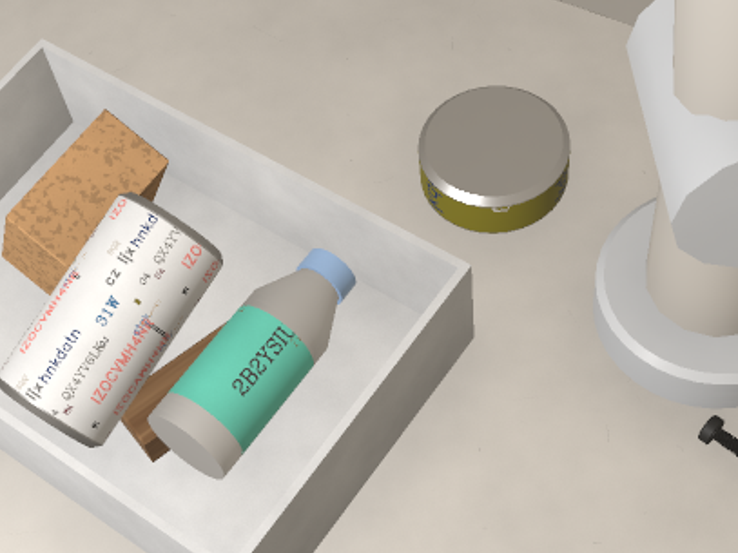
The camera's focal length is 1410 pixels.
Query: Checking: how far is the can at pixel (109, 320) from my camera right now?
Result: Approx. 69.7 cm.
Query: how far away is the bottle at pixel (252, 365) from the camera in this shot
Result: Approx. 70.1 cm.
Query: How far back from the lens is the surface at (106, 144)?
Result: Approx. 77.2 cm.
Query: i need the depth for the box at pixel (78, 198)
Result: Approx. 75.9 cm.
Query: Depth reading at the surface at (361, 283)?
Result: Approx. 80.4 cm.
